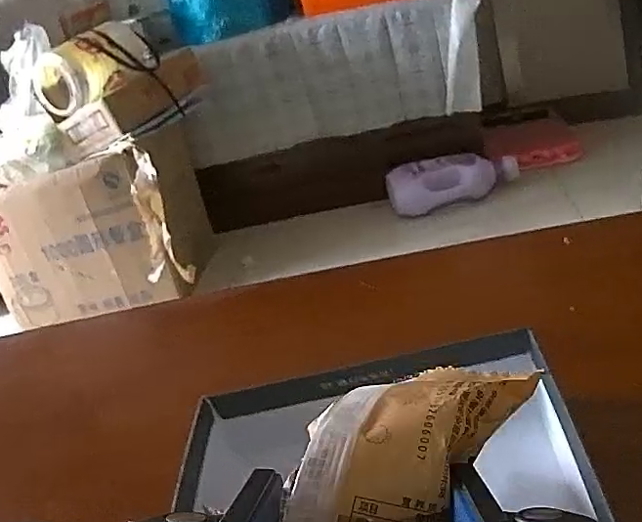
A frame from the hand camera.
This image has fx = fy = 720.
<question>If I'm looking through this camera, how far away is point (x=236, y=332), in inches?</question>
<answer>Roughly 21.3 inches.</answer>
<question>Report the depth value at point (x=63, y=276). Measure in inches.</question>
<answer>Roughly 67.7 inches.</answer>
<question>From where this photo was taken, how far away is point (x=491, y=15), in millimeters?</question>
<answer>Roughly 2128 millimeters.</answer>
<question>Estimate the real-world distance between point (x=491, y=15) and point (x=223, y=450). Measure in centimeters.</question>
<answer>Roughly 203.7 centimeters.</answer>
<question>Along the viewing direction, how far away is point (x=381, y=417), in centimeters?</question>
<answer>Roughly 13.1 centimeters.</answer>
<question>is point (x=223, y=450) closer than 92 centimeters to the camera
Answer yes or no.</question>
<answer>Yes.</answer>
